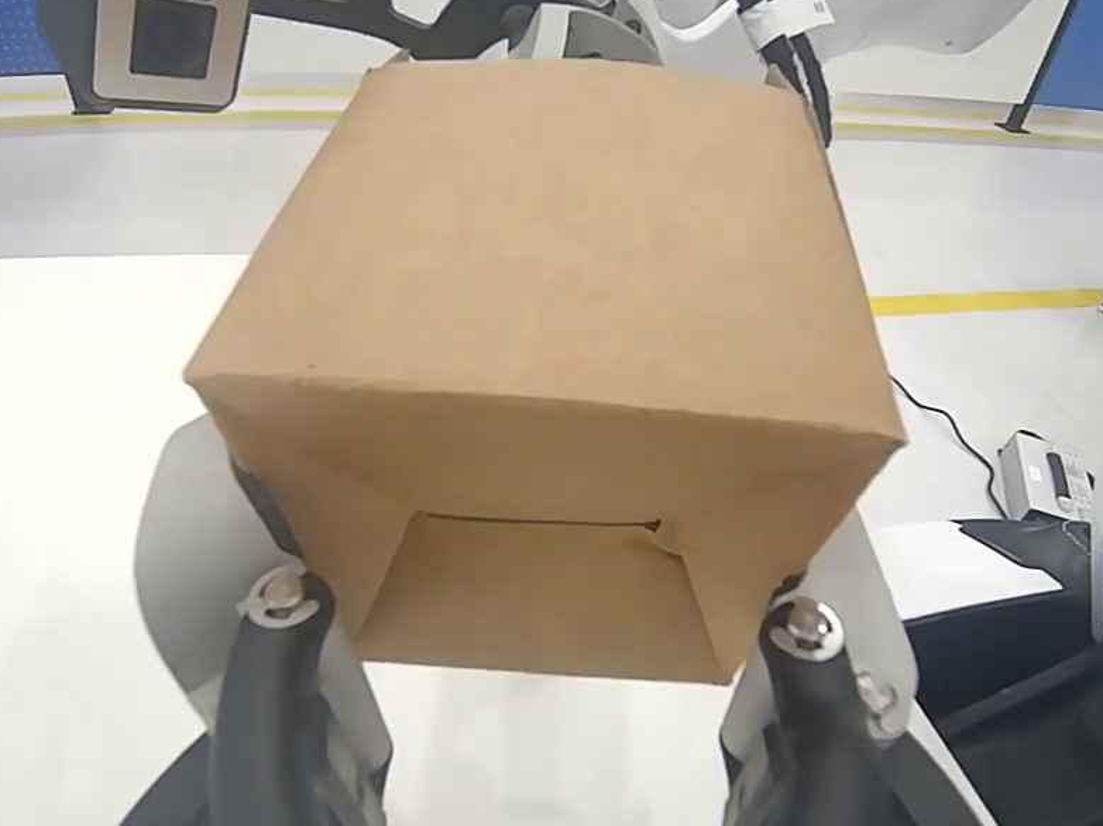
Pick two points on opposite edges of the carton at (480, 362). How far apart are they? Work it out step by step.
True span ≈ 8.1 cm
Opposite edges: (197, 348), (889, 384)
Apparent span = √((889 - 197)² + (384 - 348)²) = 693 px
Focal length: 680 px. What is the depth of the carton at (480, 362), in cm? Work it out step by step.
Depth = focal length × true span / apparent span = 680 × 8.1 / 693 = 7.9 cm
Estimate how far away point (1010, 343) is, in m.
1.816
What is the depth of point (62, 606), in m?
0.312
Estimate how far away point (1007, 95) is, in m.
3.279
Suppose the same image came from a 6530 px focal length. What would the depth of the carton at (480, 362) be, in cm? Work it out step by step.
Depth = focal length × true span / apparent span = 6530 × 8.1 / 693 = 76.3 cm
